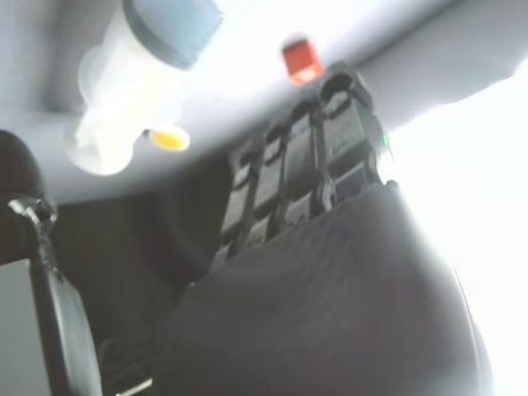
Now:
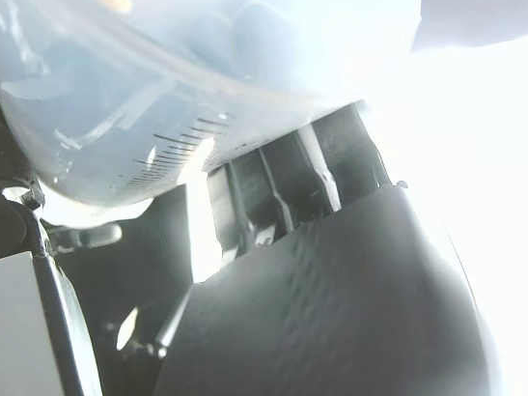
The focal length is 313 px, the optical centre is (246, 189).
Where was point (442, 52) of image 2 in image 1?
[430, 111]
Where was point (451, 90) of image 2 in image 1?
[449, 136]
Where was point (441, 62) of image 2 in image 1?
[432, 118]
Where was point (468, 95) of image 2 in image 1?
[465, 136]
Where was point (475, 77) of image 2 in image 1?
[465, 122]
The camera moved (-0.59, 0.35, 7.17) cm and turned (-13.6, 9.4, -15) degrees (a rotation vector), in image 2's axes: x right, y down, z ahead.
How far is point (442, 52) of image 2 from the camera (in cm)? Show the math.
Same point in image 1: (430, 111)
Lens distortion: small
Corrected for the turn = (430, 111) rotated by (13.6, -9.4, 15) degrees = (399, 82)
Disparity in x = 399 − 442 = -43 px
Pixels from centre = 399 − 246 = 153 px
Depth = (focal length × move right − pixels from centre × move ahead) / disparity = (313 × (-0.59) − 153 × 7.17) / (-43) = (-184.67 − 1097.01) / (-43) = -1281.68 / (-43) = 29.8 cm
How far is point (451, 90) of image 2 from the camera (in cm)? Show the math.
Same point in image 1: (449, 136)
Lens distortion: small
Corrected for the turn = (449, 136) rotated by (13.6, -9.4, 15) degrees = (406, 112)
Disparity in x = 406 − 451 = -45 px
Pixels from centre = 406 − 246 = 160 px
Depth = (focal length × move right − pixels from centre × move ahead) / disparity = (313 × (-0.59) − 160 × 7.17) / (-45) = (-184.67 − 1147.2) / (-45) = -1331.87 / (-45) = 29.6 cm
